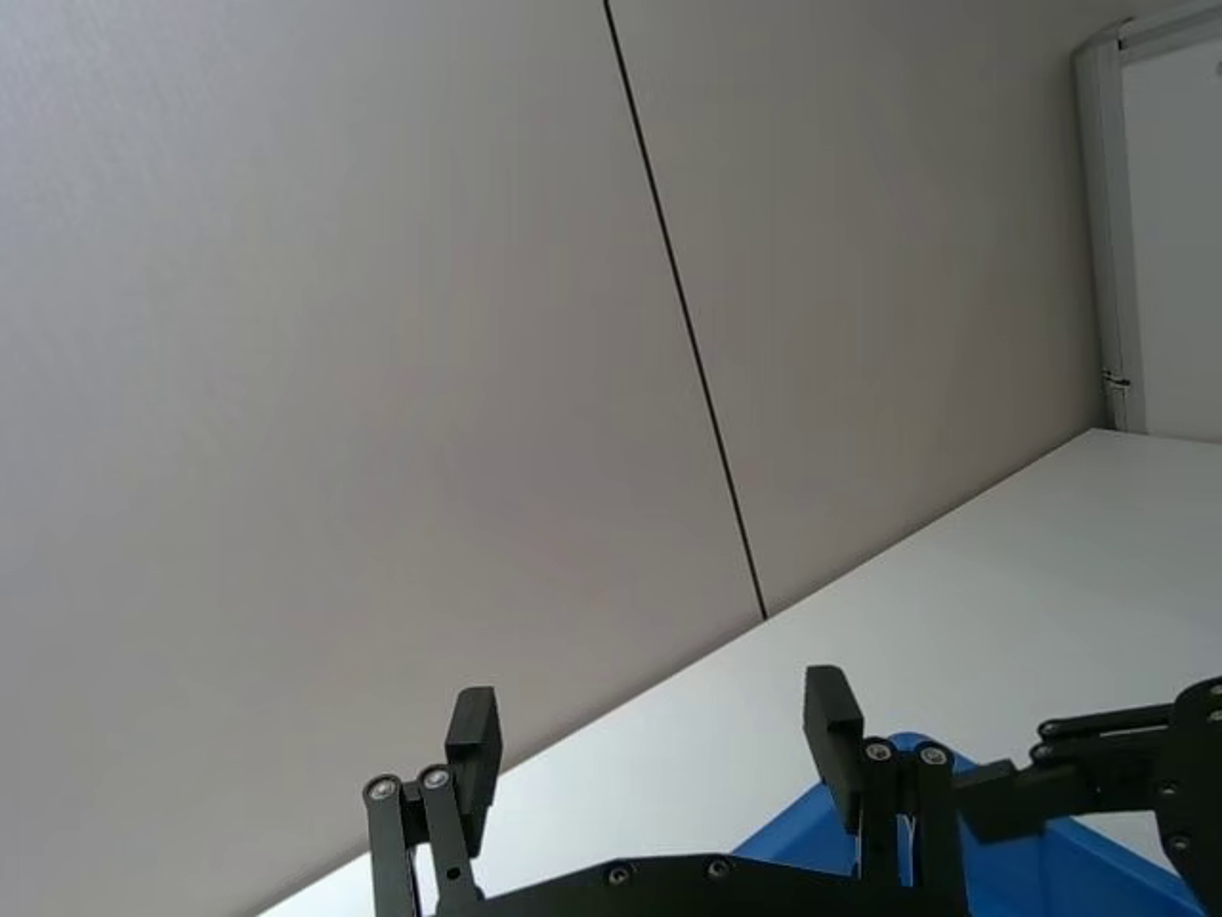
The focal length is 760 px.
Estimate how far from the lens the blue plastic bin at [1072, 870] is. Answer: 29.1 cm
